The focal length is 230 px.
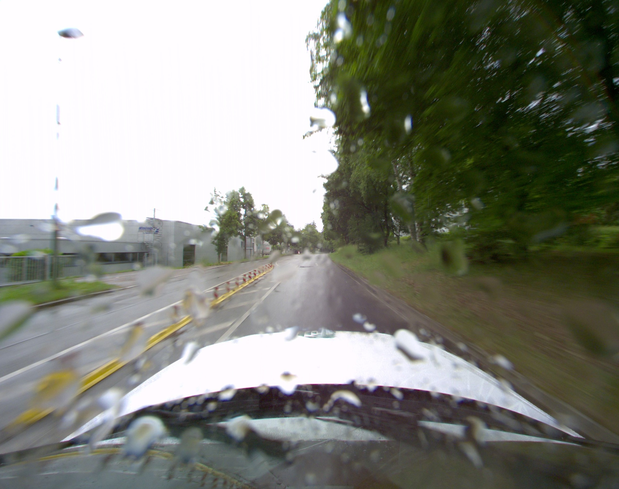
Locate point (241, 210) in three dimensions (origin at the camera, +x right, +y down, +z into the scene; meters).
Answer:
(-9.91, -4.34, 31.52)

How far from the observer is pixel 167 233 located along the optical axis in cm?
2667

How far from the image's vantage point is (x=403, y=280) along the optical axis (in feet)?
27.2

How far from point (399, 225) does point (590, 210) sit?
2020 centimetres

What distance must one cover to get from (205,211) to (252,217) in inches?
310

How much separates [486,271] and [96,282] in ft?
48.1

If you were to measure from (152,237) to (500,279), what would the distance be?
30041mm

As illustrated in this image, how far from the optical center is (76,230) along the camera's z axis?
26.7 meters

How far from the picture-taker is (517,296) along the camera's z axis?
4581 mm

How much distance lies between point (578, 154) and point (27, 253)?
26295 millimetres

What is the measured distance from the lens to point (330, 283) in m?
9.64

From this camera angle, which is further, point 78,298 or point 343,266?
point 343,266

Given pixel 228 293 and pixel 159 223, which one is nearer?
pixel 228 293

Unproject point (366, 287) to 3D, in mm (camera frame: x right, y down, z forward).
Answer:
(1939, 1616, 8532)

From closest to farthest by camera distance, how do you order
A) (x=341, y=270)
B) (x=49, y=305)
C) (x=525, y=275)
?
1. (x=525, y=275)
2. (x=49, y=305)
3. (x=341, y=270)

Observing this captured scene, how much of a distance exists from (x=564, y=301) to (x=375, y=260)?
12.3 meters

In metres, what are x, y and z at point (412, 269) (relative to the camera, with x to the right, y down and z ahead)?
(4.17, 1.11, 9.76)

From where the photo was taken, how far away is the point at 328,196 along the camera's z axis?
21.5 m

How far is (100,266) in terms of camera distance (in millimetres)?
20422

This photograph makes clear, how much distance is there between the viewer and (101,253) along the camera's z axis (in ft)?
67.4

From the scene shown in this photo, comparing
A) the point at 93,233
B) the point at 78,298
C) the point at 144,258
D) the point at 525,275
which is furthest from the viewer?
the point at 93,233

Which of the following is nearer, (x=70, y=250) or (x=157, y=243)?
(x=70, y=250)

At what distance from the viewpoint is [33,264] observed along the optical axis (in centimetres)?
1534
